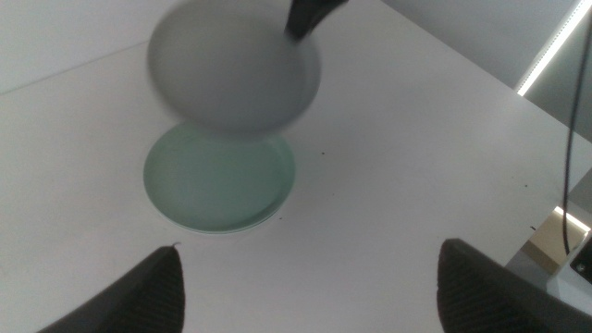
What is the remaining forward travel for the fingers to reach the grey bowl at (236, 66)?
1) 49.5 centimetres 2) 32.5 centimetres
2)
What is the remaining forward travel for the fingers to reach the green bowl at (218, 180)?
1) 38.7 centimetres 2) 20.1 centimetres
1)
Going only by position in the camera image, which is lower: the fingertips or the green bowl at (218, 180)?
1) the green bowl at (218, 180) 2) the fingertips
2)
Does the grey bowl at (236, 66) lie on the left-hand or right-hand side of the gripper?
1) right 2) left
2)
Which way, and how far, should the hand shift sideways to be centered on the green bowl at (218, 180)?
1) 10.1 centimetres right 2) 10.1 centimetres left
2)
